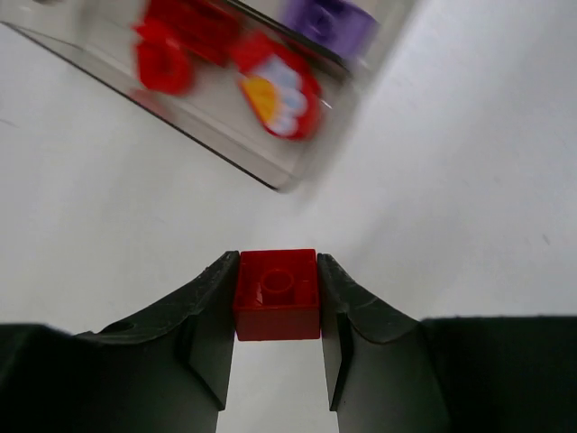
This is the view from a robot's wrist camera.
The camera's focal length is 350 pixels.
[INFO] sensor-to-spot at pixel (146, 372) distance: 2 inches
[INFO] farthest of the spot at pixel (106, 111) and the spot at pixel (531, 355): the spot at pixel (106, 111)
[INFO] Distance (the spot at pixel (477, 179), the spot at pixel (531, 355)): 9 inches
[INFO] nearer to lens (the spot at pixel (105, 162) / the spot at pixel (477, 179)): the spot at pixel (477, 179)
